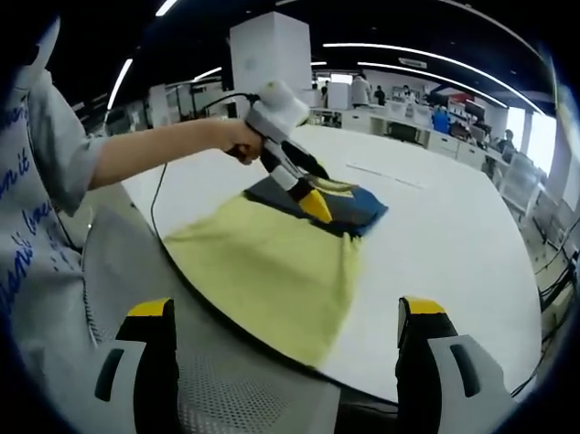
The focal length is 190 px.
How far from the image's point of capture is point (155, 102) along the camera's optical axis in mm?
4313

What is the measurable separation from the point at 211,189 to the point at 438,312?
574 millimetres

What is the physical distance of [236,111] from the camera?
3167 millimetres

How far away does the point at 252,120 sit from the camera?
23.1cm

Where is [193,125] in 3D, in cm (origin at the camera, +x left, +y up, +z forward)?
(13.8, 13.2, 23.2)

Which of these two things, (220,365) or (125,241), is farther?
(125,241)

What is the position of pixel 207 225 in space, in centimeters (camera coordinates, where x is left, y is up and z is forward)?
(18.0, -1.8, 39.6)

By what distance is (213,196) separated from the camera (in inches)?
19.64

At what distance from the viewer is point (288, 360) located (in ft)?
0.60

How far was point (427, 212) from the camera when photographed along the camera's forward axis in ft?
1.32

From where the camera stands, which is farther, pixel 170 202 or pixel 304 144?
pixel 304 144

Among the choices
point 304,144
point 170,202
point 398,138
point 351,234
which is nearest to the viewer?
point 351,234

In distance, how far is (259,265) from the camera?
12.04 inches

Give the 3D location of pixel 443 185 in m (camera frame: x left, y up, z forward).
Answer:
(-0.541, 0.109, 0.520)

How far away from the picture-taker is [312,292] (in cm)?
26.1

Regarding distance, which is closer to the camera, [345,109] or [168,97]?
[345,109]

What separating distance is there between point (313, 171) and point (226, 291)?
0.26 metres

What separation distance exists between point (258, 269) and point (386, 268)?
21.1cm

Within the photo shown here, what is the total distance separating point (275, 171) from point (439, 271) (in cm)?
32.6

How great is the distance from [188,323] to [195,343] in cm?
3.3

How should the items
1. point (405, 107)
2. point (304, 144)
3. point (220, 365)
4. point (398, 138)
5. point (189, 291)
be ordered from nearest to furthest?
point (220, 365)
point (189, 291)
point (304, 144)
point (405, 107)
point (398, 138)

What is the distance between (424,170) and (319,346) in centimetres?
74.4

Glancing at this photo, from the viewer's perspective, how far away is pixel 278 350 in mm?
192
